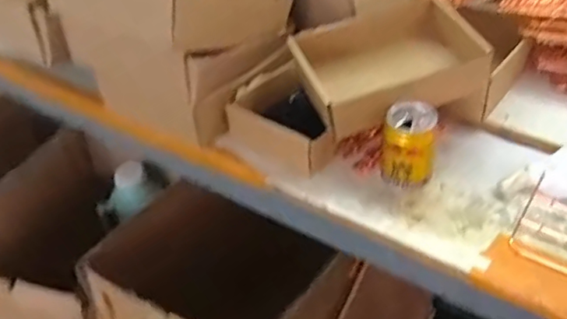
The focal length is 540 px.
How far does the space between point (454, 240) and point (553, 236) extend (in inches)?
4.48

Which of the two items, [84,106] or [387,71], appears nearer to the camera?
[387,71]

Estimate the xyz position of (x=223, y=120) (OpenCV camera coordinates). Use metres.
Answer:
(-0.070, -0.048, 0.713)

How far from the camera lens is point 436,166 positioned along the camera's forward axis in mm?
645

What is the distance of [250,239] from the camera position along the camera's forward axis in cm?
85.2

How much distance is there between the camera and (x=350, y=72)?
736 millimetres

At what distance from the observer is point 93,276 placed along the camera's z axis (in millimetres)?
880

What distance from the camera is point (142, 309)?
83.3 centimetres

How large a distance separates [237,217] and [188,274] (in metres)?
0.109

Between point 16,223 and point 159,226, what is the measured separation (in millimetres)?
581

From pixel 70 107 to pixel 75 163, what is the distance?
0.577 meters

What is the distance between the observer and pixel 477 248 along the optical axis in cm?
56.1

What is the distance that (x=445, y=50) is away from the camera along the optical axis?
2.274 ft

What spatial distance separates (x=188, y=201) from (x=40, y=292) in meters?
0.327

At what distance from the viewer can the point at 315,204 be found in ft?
2.087

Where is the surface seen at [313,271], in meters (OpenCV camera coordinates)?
(0.049, 0.172, 0.836)

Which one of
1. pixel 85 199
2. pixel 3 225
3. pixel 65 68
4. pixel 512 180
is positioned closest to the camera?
pixel 512 180

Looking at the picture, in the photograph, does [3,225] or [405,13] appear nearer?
[405,13]

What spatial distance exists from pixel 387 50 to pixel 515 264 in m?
0.335

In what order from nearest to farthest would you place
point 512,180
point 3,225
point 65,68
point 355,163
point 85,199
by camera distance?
point 512,180
point 355,163
point 65,68
point 3,225
point 85,199

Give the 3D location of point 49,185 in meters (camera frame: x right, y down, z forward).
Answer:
(-0.515, 0.062, 1.362)

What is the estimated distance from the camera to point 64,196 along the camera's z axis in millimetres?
1379

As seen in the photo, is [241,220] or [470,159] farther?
[241,220]
